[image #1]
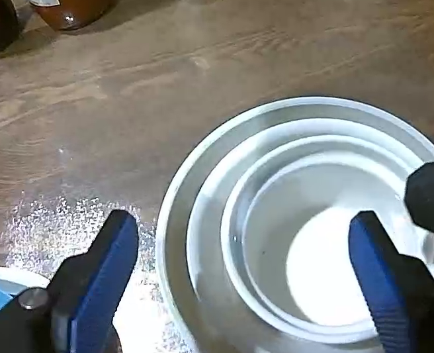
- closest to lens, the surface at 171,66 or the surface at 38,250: The surface at 38,250
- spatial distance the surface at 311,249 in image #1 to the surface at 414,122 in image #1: 0.123 m
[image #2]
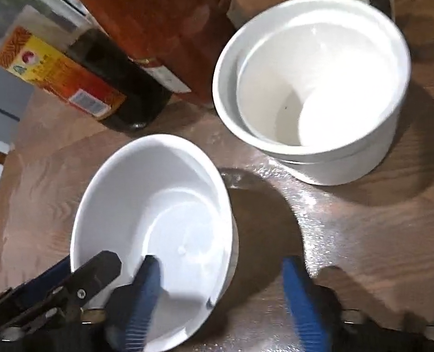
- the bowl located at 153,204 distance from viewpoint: 0.195 m
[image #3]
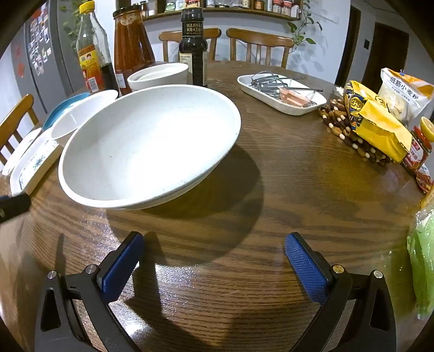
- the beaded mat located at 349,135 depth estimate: 0.187 m
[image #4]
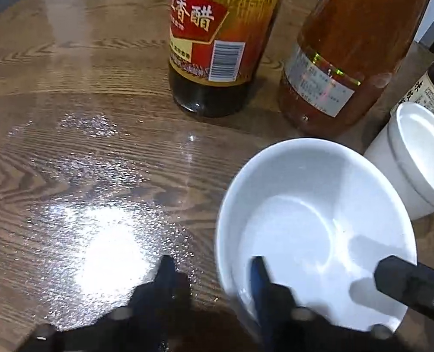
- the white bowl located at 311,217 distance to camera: 0.165 m
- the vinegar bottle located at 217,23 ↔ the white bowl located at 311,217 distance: 0.131 m
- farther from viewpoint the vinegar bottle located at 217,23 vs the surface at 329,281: The surface at 329,281
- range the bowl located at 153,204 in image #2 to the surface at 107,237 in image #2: 0.039 m
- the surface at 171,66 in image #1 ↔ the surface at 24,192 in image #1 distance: 0.139 m
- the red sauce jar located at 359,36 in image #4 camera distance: 0.122 m
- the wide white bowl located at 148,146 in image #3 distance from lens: 0.161 m
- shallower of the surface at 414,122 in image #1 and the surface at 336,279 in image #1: The surface at 336,279 in image #1
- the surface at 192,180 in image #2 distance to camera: 0.171 m
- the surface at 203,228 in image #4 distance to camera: 0.159 m
